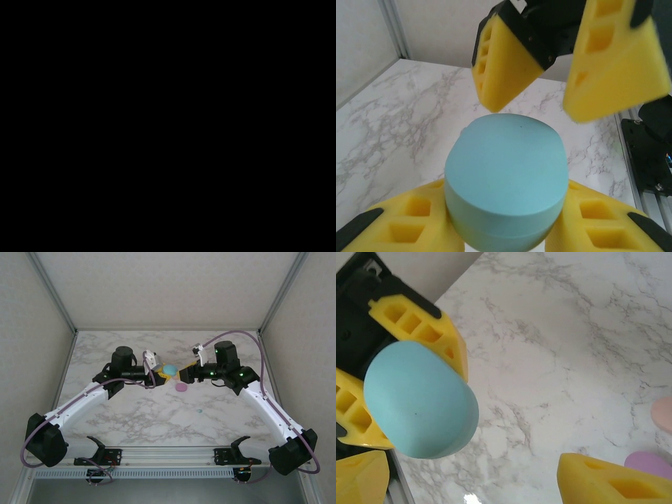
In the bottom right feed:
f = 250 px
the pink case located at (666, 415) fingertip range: 292 mm
